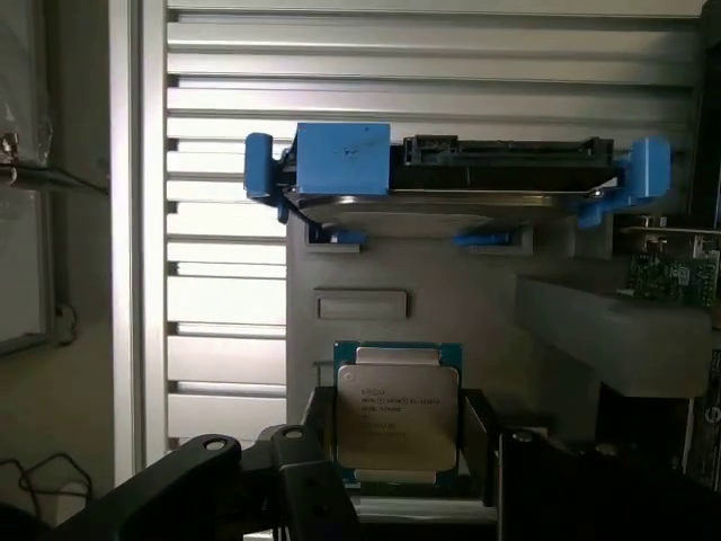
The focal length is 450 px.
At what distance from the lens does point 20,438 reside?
1.176m

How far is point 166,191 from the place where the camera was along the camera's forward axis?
0.937 ft

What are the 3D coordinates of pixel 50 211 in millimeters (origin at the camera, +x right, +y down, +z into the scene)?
(-783, -163, 1110)

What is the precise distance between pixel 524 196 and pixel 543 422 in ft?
0.663

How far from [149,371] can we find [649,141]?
0.972ft

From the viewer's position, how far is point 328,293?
27.1cm

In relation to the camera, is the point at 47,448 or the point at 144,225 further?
the point at 47,448

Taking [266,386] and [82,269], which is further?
[82,269]

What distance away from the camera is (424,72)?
10.75 inches

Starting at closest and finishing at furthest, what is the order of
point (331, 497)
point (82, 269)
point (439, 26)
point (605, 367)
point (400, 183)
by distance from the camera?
point (331, 497) → point (400, 183) → point (605, 367) → point (439, 26) → point (82, 269)

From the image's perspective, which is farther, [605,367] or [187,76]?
[187,76]

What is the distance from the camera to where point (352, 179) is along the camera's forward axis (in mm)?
122

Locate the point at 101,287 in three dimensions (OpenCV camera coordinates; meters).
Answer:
(-0.664, 0.031, 1.134)

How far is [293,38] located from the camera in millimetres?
274

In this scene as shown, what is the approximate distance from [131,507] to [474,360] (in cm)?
23.4

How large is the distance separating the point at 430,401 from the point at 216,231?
197 mm

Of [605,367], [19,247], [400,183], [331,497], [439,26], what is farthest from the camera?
[19,247]

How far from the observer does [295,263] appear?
28.1cm

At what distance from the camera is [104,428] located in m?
1.156

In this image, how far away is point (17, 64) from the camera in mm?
986

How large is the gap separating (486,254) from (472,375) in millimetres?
78

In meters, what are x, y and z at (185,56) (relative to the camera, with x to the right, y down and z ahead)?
(-0.110, -0.138, 0.278)

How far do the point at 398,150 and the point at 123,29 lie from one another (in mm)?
248
